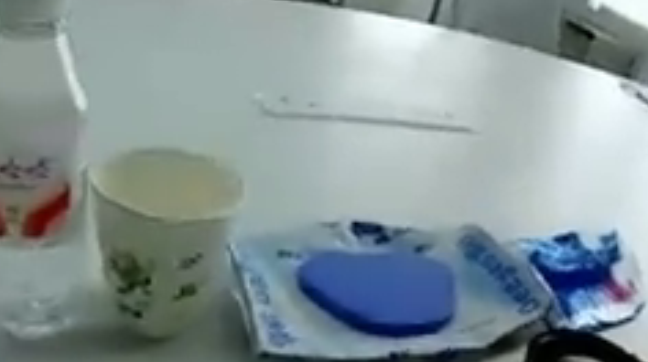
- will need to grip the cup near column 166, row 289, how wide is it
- I'd put it at 2.4 inches.
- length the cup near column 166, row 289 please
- It's about 3.6 inches long.
